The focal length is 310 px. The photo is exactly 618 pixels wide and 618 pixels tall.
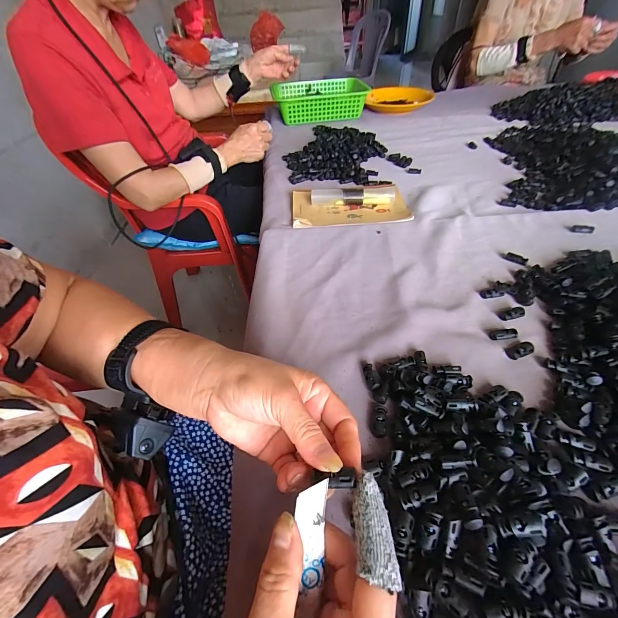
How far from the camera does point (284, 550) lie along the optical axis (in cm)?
16.8

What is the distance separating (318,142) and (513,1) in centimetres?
86.3

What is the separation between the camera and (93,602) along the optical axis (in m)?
0.190

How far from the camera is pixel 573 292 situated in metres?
0.366

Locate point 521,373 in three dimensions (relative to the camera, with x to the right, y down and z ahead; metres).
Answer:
(0.222, 0.068, 0.323)

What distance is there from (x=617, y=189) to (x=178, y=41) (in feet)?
8.315

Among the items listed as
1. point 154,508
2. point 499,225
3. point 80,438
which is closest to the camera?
point 80,438

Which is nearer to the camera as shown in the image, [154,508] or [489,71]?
[154,508]

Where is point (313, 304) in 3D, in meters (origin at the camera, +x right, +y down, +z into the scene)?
(0.006, -0.006, 0.399)

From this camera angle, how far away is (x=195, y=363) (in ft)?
0.773

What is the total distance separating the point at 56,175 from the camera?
109.0 centimetres

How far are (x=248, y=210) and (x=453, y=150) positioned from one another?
57.2 cm

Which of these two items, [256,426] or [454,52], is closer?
[256,426]

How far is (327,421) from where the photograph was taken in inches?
9.25

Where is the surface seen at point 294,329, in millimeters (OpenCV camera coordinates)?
(-18, 25, 374)

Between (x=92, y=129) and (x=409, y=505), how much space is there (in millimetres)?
745

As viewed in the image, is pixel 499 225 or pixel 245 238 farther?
pixel 245 238

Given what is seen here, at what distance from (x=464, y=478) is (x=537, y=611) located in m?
0.074

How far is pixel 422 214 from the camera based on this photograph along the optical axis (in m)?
0.543

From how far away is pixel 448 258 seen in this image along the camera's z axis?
17.80 inches

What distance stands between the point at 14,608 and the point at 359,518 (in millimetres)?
173

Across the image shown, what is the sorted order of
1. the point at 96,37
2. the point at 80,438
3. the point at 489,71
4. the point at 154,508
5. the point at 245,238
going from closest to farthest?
the point at 80,438
the point at 154,508
the point at 96,37
the point at 245,238
the point at 489,71

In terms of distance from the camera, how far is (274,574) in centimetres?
16.0
